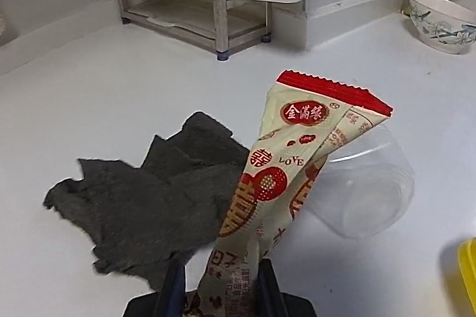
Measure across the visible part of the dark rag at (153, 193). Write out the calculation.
True span ≈ 10.7 cm
Edge pixels: (95, 245), (227, 129)
Span in the image = √((227 - 95)² + (245 - 129)²) = 176 px
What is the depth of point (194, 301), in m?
0.11
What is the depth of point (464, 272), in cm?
13.7
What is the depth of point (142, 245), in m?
0.18
